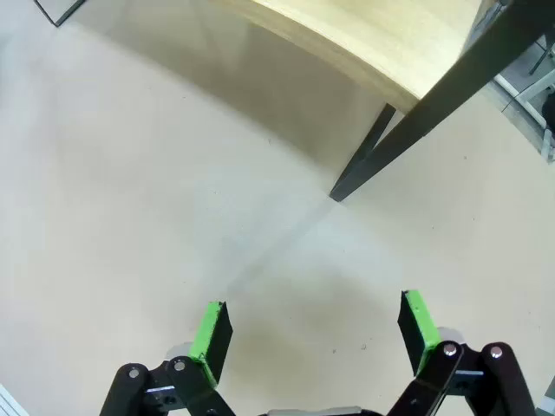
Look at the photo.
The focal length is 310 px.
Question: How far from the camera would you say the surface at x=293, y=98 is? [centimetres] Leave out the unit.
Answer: 27.9

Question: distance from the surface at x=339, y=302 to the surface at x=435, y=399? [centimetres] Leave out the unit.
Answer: 18.7

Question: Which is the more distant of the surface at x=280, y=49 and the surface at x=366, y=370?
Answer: surface at x=280, y=49

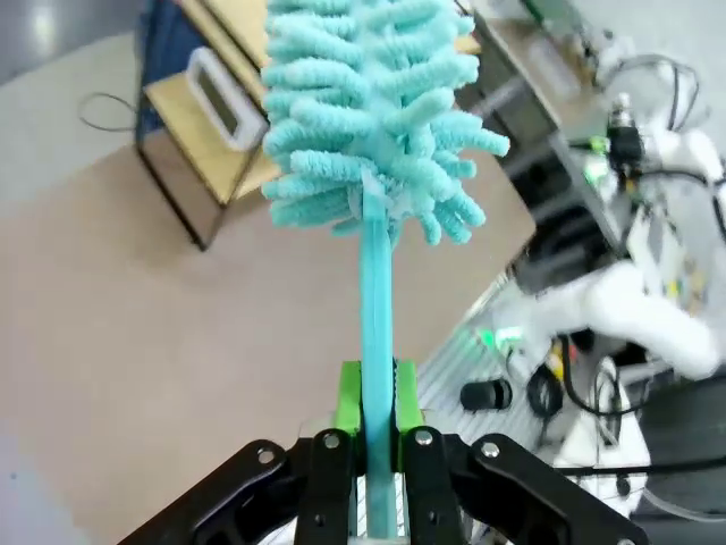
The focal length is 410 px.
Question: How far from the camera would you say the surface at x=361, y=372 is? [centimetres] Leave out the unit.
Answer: 12.5

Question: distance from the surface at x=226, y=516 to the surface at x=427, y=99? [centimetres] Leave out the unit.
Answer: 11.8

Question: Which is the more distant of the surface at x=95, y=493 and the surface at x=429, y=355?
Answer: surface at x=429, y=355

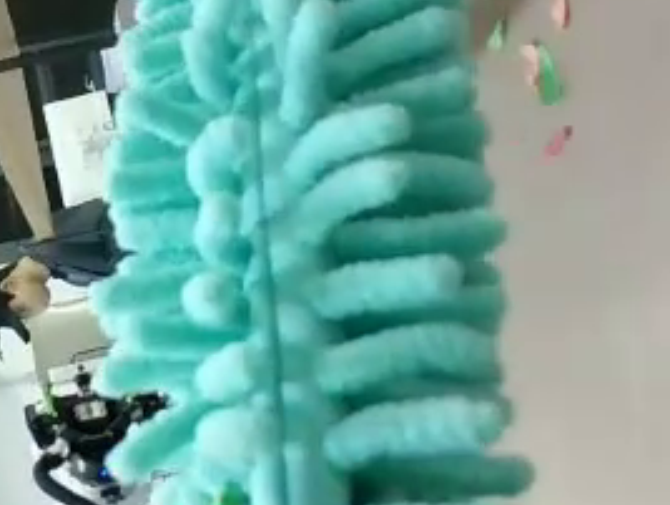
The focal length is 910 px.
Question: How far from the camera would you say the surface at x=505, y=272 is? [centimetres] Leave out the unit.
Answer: 68.5

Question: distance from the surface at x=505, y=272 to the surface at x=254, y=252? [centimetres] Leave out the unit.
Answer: 58.1

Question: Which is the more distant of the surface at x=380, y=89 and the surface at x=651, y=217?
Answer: surface at x=651, y=217

